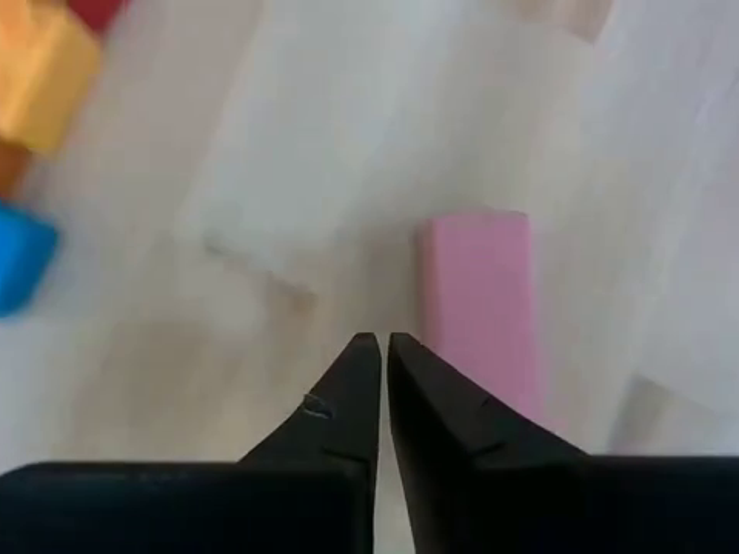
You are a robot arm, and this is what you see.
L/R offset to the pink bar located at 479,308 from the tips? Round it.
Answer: Just about 2 cm right.
